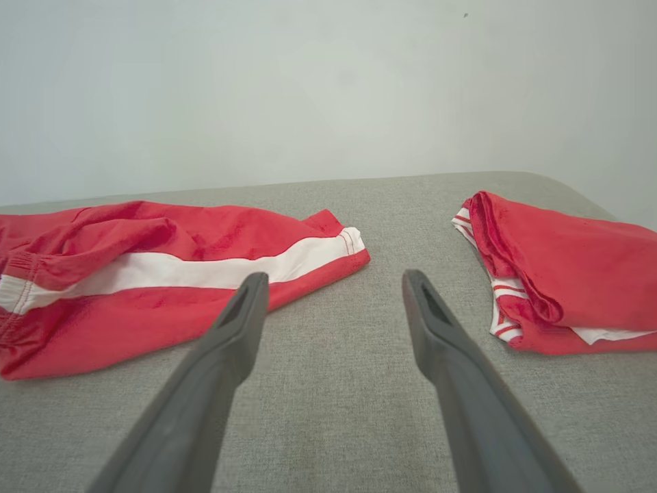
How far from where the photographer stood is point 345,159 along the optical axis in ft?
2.123

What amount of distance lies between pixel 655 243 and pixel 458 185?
0.224 m

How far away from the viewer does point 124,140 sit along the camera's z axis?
2.125ft

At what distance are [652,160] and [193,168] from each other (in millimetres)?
887

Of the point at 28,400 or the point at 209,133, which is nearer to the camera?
the point at 28,400

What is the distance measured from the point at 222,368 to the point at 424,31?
0.620 meters

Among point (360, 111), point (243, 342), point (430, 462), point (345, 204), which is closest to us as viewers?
point (243, 342)

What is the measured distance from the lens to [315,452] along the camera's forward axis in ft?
0.576

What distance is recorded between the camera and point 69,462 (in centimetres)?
18.4

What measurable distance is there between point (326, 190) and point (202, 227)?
18.7 cm

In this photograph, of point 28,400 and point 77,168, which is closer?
point 28,400

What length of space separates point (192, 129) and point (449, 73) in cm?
45.7

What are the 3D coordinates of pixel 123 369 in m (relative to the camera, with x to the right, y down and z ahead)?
(-0.138, 0.083, 0.226)

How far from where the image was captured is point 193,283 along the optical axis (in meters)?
0.258

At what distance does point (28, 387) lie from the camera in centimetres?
22.3

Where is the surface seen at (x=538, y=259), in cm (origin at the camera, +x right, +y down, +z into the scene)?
(15.9, 0.9, 24.6)

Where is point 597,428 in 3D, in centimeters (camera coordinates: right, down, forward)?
(15.1, 10.2, 16.9)

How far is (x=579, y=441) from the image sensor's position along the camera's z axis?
166mm

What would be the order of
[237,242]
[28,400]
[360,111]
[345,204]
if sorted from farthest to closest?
[360,111]
[345,204]
[237,242]
[28,400]

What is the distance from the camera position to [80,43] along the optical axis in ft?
1.887

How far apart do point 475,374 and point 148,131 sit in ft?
2.329

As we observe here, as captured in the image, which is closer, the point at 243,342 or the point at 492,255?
the point at 243,342

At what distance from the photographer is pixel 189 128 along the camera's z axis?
2.078 feet
